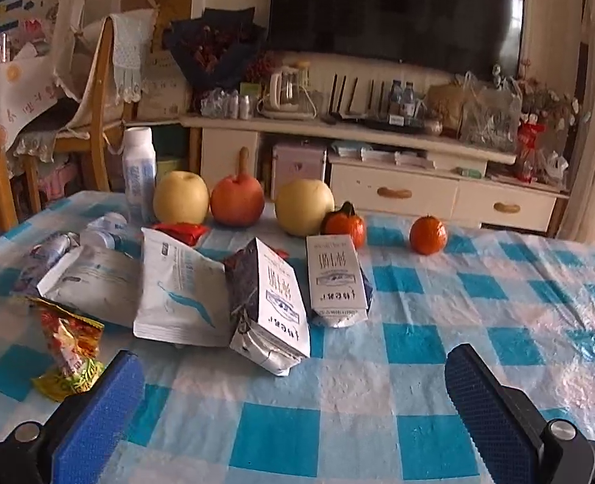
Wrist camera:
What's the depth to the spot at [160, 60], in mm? I'd estimate 1556 millimeters.
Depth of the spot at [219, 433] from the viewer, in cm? Somewhere near 22.4 centimeters.
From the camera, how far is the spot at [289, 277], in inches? Estimated at 14.0 inches.
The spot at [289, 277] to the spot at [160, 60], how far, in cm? Best guess: 163.6 centimeters.
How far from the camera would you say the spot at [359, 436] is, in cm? About 23.0 centimeters from the camera.
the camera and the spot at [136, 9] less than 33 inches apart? nope
